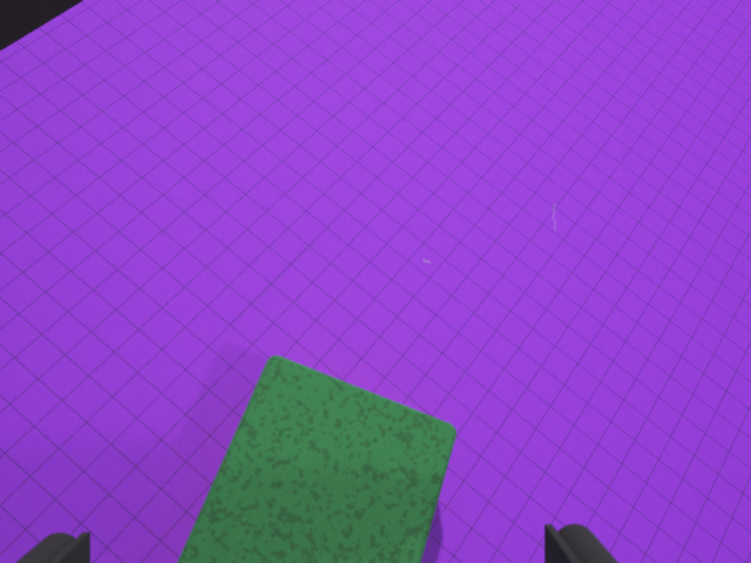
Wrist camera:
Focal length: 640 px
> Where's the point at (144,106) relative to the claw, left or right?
left
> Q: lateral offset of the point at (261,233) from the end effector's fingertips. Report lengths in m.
Just about 0.025 m left.
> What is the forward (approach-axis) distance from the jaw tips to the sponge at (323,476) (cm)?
2.9 cm.
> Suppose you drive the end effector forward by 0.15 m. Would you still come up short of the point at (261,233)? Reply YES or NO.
NO.
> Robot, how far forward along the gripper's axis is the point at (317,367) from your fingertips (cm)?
6.7 cm or so.
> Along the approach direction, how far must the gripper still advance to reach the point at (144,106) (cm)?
About 9.6 cm along the axis.
